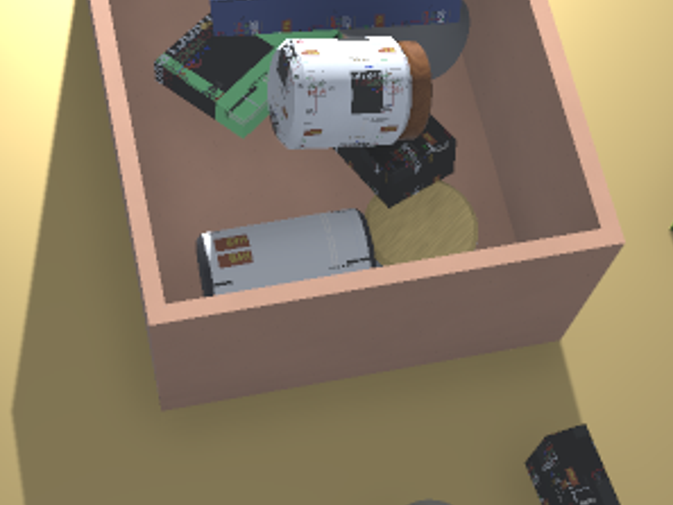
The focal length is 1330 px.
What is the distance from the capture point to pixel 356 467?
0.947 m

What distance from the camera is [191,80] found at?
1.000 metres

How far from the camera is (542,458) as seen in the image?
3.006ft

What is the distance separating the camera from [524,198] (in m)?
0.993

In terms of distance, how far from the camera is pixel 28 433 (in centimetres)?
93.7

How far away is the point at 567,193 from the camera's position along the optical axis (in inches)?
35.47

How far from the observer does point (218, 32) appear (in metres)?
0.962

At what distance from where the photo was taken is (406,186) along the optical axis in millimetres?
969

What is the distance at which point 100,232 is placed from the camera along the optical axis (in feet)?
3.309
